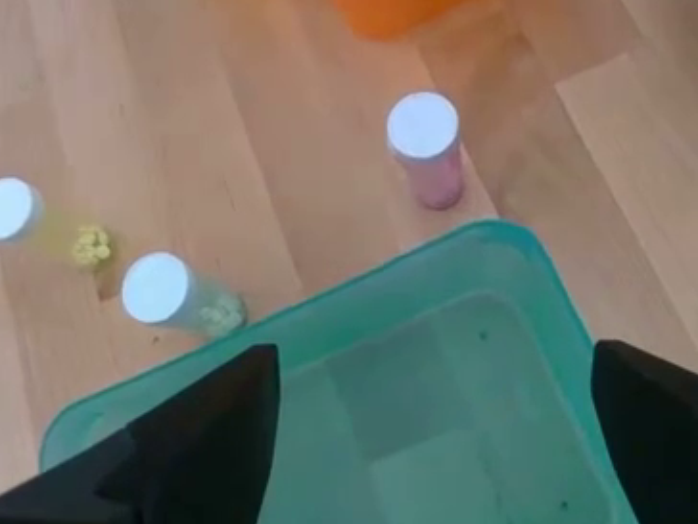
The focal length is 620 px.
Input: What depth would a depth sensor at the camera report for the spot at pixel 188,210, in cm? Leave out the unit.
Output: 30.8
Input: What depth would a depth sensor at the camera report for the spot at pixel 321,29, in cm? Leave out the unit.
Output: 31.9
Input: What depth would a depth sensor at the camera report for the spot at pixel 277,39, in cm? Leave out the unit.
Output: 32.4
